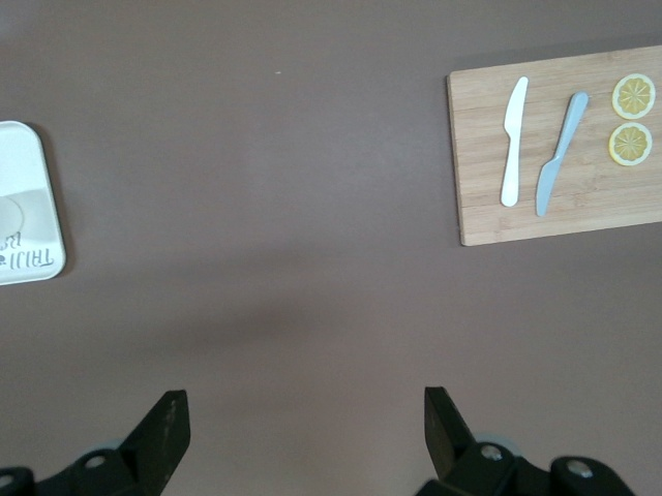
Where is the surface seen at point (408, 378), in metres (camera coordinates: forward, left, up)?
(0.597, -0.111, -0.193)

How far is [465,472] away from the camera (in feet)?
0.317

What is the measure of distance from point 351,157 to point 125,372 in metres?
0.457

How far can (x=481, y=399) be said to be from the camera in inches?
23.70

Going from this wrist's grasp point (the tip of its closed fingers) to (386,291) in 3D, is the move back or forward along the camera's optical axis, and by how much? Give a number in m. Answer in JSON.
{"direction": "forward", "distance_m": 0.416}

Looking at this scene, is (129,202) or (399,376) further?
(399,376)

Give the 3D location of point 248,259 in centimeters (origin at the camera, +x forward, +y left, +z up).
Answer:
(57.2, 12.1, -1.5)

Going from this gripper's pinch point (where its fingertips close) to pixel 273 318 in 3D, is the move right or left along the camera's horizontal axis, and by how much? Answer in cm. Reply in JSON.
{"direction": "left", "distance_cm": 7.6}

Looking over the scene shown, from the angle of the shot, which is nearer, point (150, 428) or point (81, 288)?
point (150, 428)

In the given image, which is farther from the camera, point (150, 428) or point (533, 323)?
point (533, 323)

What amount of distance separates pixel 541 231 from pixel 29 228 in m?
0.721

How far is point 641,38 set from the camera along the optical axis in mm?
540

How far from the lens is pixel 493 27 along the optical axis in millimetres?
535

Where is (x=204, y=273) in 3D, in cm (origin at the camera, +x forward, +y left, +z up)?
(57.3, 18.5, -3.4)

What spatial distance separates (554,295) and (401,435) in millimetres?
311

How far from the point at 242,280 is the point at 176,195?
151 mm

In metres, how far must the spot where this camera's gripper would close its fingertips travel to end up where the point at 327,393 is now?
0.461

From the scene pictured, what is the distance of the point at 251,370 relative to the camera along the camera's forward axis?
592 millimetres

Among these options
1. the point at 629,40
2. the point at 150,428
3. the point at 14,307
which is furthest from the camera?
the point at 14,307

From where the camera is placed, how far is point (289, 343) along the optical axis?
0.588m

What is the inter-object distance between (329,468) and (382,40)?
0.629m

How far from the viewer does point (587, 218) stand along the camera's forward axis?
56.0 cm

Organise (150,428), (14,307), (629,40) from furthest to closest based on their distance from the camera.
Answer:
(14,307) > (629,40) > (150,428)

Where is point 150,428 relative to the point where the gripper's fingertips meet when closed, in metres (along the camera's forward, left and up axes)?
(-0.044, 0.044, 0.006)

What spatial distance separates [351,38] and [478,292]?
39.7cm

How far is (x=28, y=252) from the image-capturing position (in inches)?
22.18

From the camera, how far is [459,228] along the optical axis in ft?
1.860
